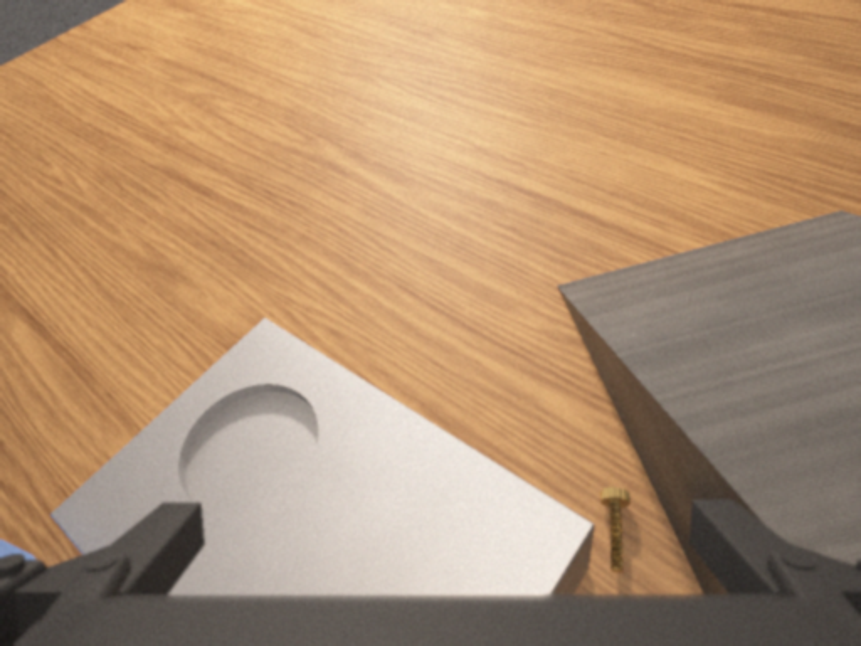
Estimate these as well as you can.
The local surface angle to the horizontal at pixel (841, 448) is 25°.
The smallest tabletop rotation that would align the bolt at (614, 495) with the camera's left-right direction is 81°.
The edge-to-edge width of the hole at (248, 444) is 4.7 centimeters.
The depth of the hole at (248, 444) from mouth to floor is 0.5 centimeters.
